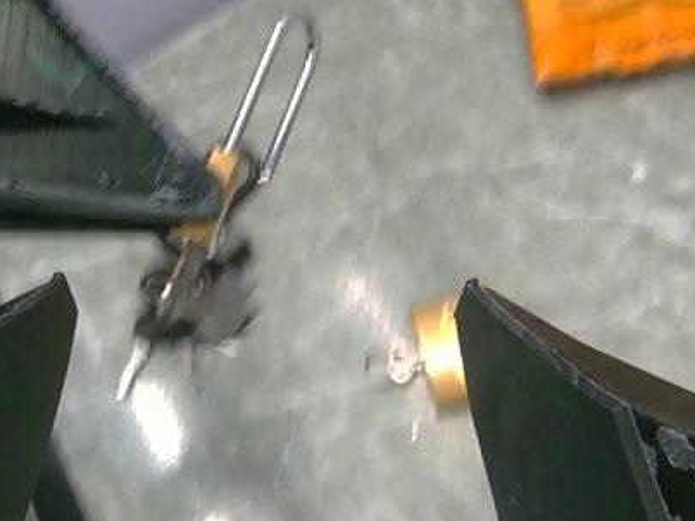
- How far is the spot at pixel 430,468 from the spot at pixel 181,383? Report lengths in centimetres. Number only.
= 17.1
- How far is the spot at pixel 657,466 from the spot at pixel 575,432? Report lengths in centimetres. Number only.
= 2.0
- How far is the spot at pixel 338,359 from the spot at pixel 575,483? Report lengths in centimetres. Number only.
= 36.5
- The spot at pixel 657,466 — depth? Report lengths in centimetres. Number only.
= 7.2
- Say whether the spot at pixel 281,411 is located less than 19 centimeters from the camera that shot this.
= nope
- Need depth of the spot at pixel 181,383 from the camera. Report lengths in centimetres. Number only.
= 46.0
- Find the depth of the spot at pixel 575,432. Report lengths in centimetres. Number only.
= 9.2
